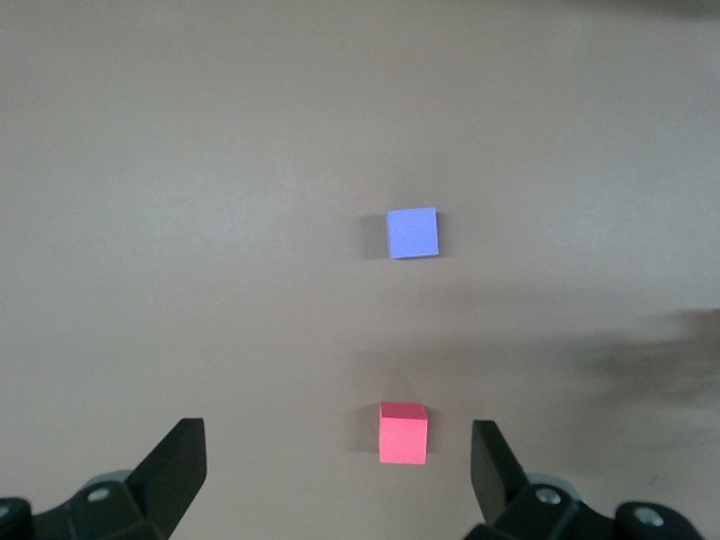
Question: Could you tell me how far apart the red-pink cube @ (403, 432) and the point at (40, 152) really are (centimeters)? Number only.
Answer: 63.1

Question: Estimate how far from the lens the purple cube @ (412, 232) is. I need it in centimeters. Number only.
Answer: 57.7

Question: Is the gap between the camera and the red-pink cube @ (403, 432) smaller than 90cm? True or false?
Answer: True.

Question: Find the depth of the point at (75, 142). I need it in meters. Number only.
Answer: 0.633

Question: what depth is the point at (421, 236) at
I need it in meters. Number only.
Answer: 0.577

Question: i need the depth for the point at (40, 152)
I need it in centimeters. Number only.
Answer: 63.4

